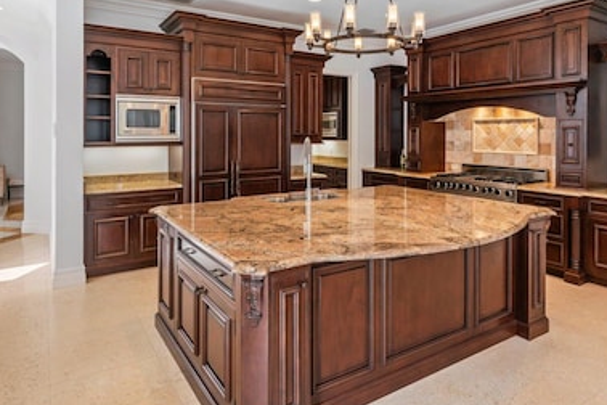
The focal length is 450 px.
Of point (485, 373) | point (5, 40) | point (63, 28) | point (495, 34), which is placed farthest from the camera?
point (5, 40)

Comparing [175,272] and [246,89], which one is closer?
[175,272]

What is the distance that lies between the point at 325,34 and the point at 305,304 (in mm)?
2030

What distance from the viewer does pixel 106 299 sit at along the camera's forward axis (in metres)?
4.20

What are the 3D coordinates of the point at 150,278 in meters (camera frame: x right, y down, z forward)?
(-1.53, 0.74, 4.75)

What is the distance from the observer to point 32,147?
6832mm

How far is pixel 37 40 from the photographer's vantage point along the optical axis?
6.43 meters

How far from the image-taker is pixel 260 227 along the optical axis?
101 inches

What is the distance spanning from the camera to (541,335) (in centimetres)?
333

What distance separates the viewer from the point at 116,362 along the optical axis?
3095 millimetres

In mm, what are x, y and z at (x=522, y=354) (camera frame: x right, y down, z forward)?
(1446, 981, 3079)

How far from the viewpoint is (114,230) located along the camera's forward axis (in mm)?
4844

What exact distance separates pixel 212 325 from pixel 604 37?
15.4 ft

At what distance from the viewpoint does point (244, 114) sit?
5248 mm

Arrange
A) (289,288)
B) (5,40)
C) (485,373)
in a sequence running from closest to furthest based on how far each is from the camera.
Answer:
(289,288), (485,373), (5,40)

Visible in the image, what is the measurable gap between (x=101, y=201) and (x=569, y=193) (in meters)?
4.65

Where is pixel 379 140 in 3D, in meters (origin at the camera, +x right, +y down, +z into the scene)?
(1.24, -1.02, 7.24)

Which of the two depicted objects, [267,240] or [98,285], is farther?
[98,285]

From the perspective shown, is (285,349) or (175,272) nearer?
(285,349)

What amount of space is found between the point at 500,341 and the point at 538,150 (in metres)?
2.93

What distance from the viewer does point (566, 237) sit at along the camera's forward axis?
4.44 m

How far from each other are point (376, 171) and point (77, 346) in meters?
4.67

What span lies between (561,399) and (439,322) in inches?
28.7
